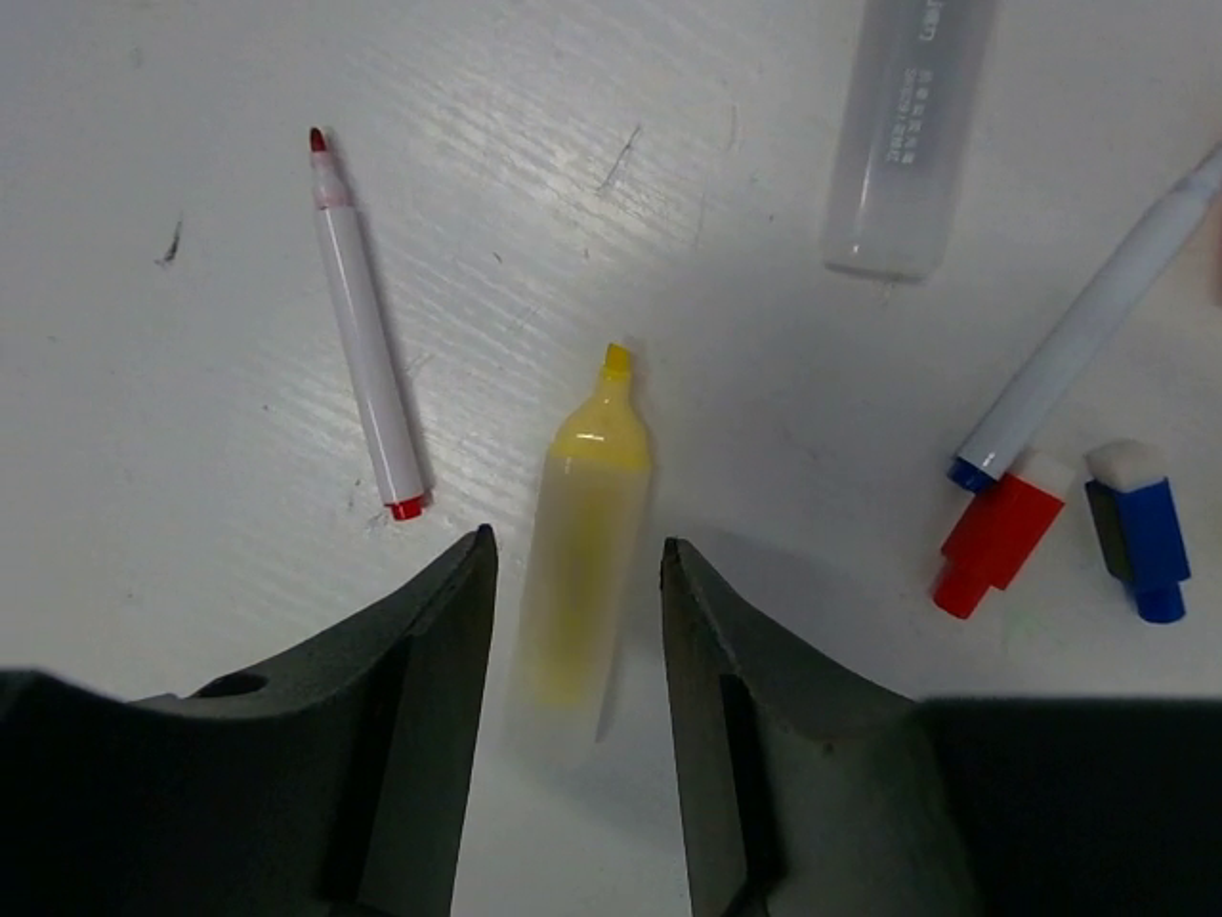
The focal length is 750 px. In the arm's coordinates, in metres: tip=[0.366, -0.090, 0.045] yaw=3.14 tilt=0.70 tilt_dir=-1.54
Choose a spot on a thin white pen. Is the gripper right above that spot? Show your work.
Thin white pen: pixel (375, 383)
Going straight down, the gripper lands at: (587, 519)
Offset right in the picture ≈ -0.049 m
Offset up in the picture ≈ 0.031 m
Picture right, in the arm's axes = (cos(yaw), sin(yaw)) = (cos(3.14), sin(3.14)) = (-1.000, 0.002)
Picture up, in the arm's axes = (-sin(yaw), cos(yaw)) = (-0.002, -1.000)
Move = offset right × picture right + offset up × picture up = -0.049 × (-1.000, 0.002) + 0.031 × (-0.002, -1.000) = (0.049, -0.031) m
Target = tip + move = (0.366, -0.090) + (0.049, -0.031) = (0.415, -0.121) m
Length of the move = √(0.049² + (-0.031)²) = 0.058 m
Lined up (within 0.02 m)? 0.058 ≥ 0.02, so no
